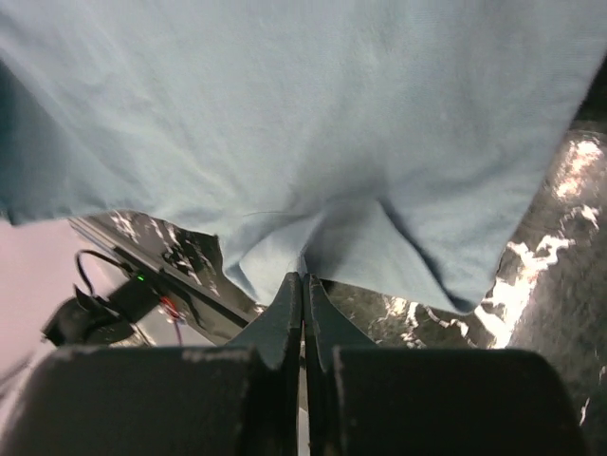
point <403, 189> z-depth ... 18.3 centimetres.
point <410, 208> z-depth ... 18.5 centimetres.
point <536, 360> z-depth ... 3.4 centimetres.
